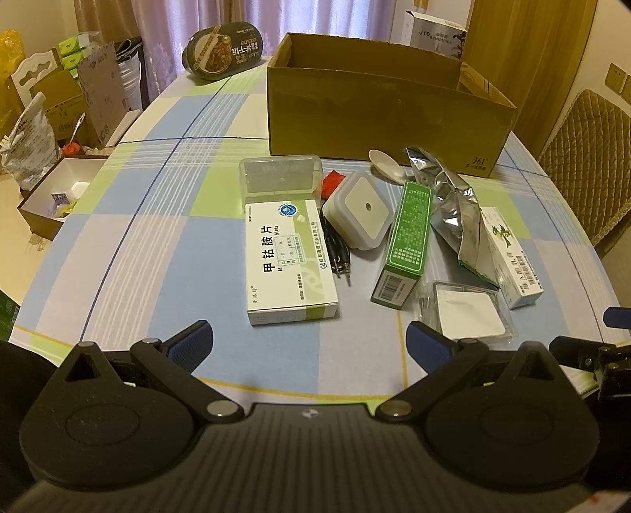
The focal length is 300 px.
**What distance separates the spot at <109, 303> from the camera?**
23.4 centimetres

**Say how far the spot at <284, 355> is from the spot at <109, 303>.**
17.8 centimetres

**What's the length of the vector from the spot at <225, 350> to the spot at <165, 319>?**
6.3 centimetres

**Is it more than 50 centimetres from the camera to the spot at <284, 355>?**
No

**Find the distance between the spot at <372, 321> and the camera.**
24.9 centimetres

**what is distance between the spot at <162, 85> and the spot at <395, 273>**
183.4 centimetres

